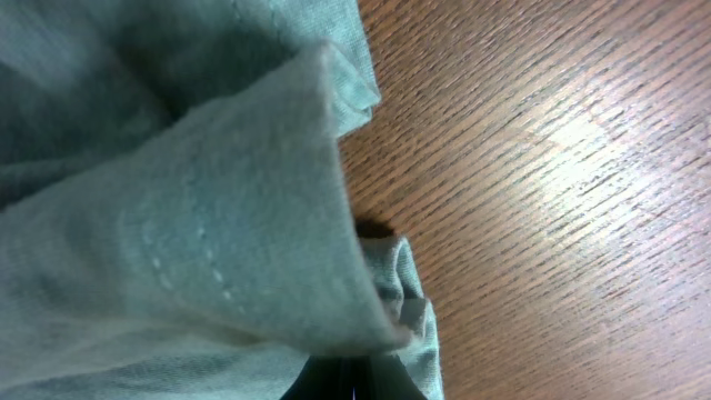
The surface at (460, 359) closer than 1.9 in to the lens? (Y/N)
N

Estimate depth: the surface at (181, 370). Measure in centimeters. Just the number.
10.0

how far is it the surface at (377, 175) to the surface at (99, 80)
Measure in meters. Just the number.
0.060

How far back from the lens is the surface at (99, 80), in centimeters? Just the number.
7.2

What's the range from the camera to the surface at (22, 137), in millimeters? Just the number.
75

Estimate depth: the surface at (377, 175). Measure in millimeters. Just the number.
81

